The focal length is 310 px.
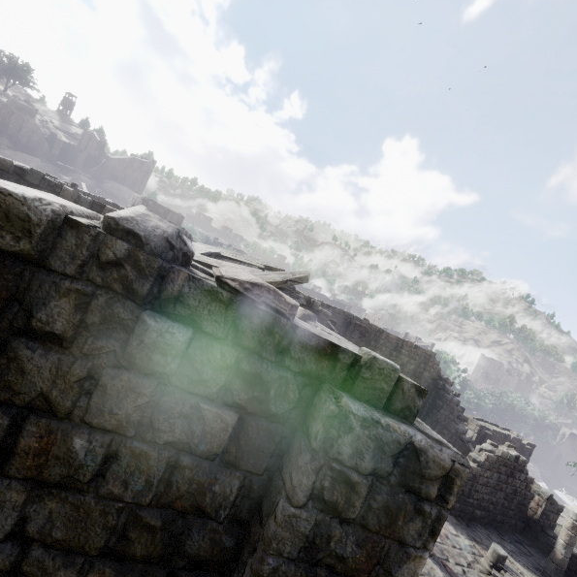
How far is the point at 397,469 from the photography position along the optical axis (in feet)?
7.40

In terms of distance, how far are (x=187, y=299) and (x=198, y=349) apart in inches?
14.2

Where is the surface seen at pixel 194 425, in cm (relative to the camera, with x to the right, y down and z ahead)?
(-67, 97, 221)

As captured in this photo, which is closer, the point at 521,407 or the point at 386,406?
the point at 386,406

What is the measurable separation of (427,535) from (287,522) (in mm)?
1128

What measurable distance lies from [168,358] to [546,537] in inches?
929

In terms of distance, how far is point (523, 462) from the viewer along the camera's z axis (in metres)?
16.2

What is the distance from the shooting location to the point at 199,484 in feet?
7.46

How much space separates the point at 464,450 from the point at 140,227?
26675 mm

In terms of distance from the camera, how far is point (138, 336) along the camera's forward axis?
200cm

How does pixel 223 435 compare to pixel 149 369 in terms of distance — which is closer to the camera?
pixel 149 369

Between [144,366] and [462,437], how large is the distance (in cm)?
2634

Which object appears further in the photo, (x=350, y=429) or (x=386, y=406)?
(x=386, y=406)

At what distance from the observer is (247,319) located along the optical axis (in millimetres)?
2210

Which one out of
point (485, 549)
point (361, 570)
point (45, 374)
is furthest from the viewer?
point (485, 549)

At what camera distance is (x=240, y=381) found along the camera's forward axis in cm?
226

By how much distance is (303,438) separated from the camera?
89.9 inches

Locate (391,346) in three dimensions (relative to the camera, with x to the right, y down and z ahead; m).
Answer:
(8.20, 4.67, 24.87)

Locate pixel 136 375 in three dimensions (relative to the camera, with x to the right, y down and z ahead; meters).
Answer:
(-1.01, 0.58, 2.07)

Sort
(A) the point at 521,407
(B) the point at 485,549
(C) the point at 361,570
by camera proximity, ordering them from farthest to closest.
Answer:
(A) the point at 521,407 → (B) the point at 485,549 → (C) the point at 361,570

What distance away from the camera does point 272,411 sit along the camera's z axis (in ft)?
7.71

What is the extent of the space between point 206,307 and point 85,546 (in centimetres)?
183

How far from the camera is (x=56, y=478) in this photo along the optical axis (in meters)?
2.05
